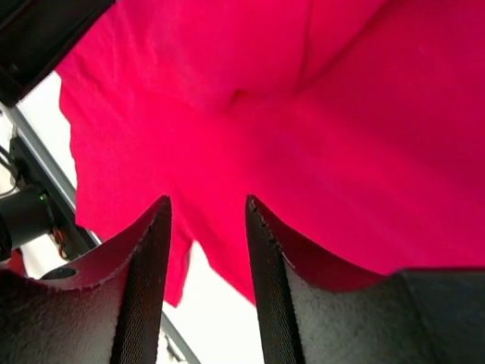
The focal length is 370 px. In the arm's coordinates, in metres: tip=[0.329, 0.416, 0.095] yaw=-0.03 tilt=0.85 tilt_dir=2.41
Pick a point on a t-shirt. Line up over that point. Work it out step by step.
T-shirt: pixel (304, 65)
Where the gripper would land: (300, 143)
Offset right in the picture ≈ 0.002 m
Offset up in the picture ≈ 0.043 m
Picture right, in the arm's axes = (cos(yaw), sin(yaw)) = (cos(-0.03), sin(-0.03)) = (1.000, -0.030)
Picture up, in the arm's axes = (-sin(yaw), cos(yaw)) = (0.030, 1.000)
Move = offset right · picture right + offset up · picture up = 0.002 · (1.000, -0.030) + 0.043 · (0.030, 1.000) = (0.003, 0.043) m
New position = tip + move = (0.329, 0.416) + (0.003, 0.043) = (0.332, 0.459) m
Distance to move = √(0.003² + 0.043²) = 0.043 m
Already lined up (within 0.02 m)? 0.043 ≥ 0.02, so no
